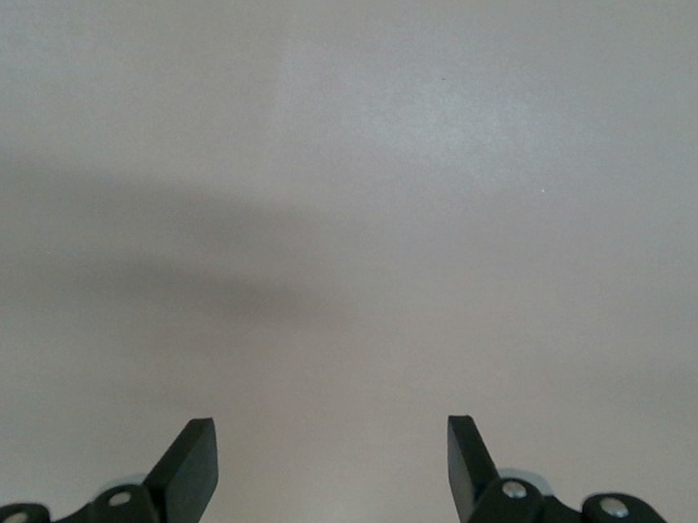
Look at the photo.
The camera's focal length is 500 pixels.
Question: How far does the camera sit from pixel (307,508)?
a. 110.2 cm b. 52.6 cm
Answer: b.

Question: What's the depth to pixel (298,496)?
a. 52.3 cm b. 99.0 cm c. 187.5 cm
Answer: a.

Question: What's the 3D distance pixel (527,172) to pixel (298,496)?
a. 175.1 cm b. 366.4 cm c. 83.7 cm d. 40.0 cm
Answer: d.

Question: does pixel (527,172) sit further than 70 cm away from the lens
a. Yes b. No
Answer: b.

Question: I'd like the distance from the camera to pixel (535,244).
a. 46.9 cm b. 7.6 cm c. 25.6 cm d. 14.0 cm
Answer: a.

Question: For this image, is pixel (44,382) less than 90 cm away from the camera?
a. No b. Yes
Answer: b.

